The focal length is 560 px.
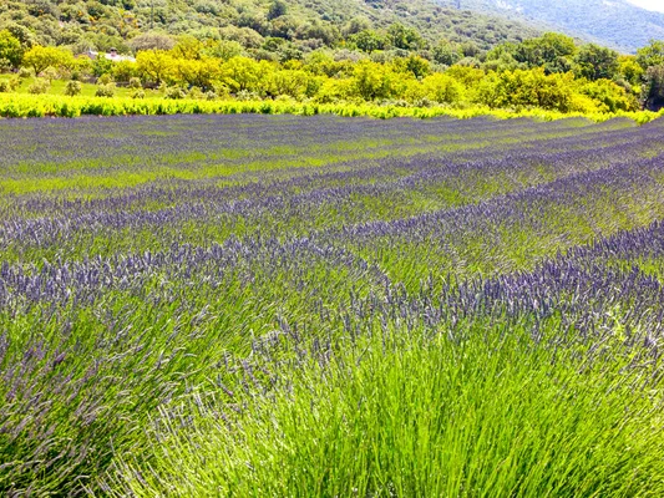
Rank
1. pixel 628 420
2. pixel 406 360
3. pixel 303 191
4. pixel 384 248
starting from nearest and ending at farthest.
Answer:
1. pixel 628 420
2. pixel 406 360
3. pixel 384 248
4. pixel 303 191

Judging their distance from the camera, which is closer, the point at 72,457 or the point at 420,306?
the point at 72,457

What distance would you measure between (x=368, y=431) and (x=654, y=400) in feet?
2.71

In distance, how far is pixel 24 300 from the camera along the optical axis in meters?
2.23

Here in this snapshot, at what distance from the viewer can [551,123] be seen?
90.7 feet

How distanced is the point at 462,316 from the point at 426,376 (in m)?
0.58

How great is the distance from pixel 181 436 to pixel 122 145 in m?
13.3

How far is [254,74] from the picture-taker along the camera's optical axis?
44.9m

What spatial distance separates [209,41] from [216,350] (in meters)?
80.3

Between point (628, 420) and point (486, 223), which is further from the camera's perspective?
point (486, 223)

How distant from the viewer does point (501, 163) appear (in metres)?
9.56

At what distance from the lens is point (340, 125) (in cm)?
2264

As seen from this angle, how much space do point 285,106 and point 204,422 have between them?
1270 inches

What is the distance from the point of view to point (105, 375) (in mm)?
1933

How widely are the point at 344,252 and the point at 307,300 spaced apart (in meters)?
0.69

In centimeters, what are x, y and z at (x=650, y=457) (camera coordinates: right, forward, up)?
(77, 135, -50)

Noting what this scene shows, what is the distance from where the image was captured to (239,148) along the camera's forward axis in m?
14.0

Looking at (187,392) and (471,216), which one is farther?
(471,216)

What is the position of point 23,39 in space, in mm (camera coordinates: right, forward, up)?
(-28061, 51757, 19073)

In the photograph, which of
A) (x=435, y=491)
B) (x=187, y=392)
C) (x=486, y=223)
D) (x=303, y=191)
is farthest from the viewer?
(x=303, y=191)

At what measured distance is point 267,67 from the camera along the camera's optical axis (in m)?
46.7

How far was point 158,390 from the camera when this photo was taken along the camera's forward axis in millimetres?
2151

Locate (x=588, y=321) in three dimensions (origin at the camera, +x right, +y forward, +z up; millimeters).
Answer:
(937, 2041, -266)
